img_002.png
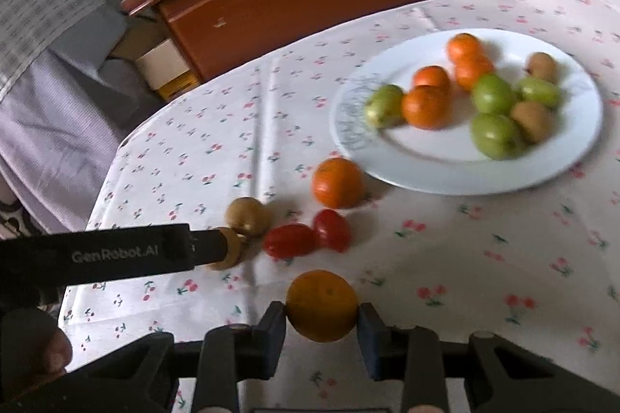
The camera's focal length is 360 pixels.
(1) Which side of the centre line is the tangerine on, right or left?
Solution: right
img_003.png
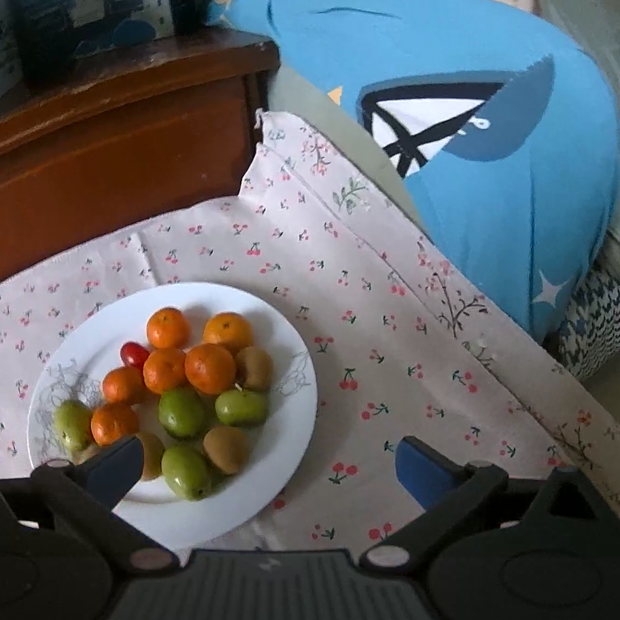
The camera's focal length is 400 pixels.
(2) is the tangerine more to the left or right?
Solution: left
